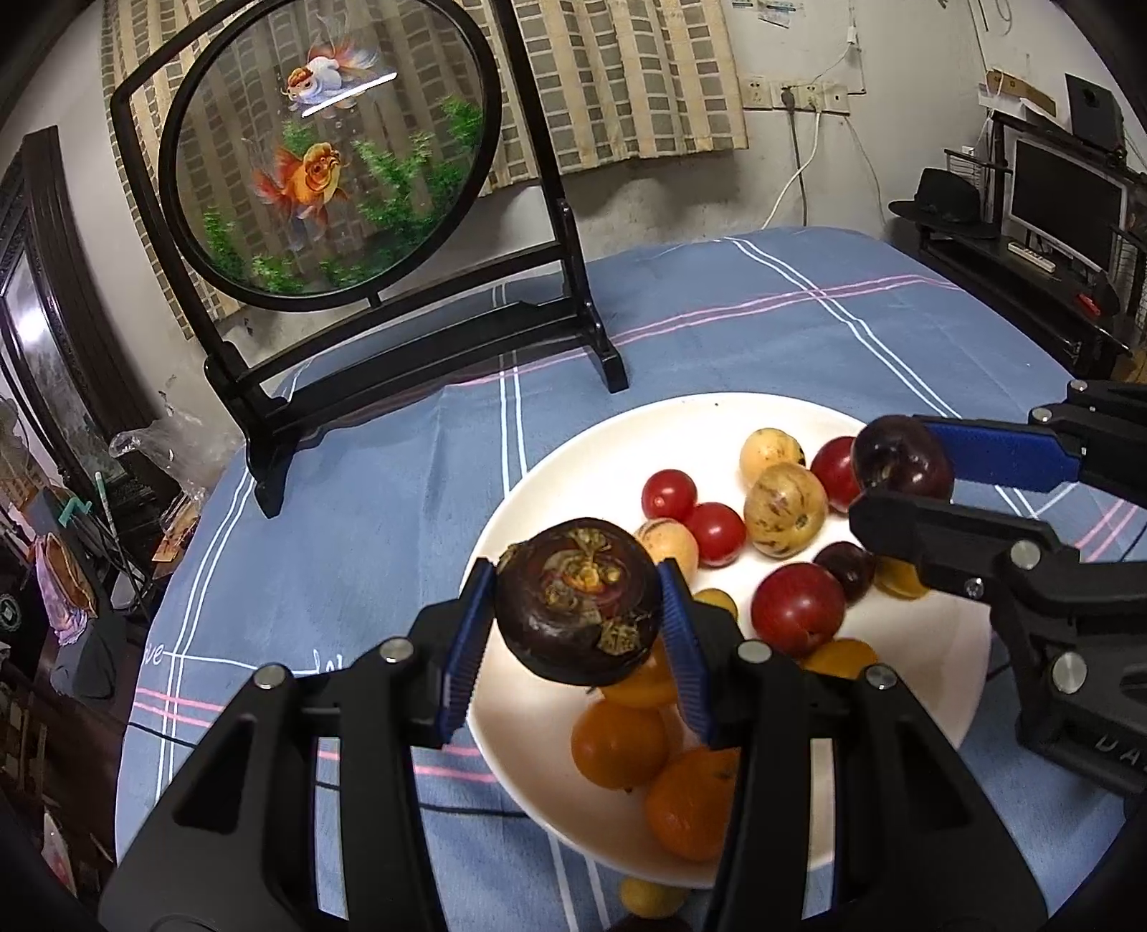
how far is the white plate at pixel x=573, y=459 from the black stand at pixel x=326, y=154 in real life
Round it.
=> 0.30 meters.
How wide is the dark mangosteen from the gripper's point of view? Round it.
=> 0.04 meters.
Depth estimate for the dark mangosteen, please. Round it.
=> 0.10 meters.
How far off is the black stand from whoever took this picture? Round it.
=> 0.24 meters.
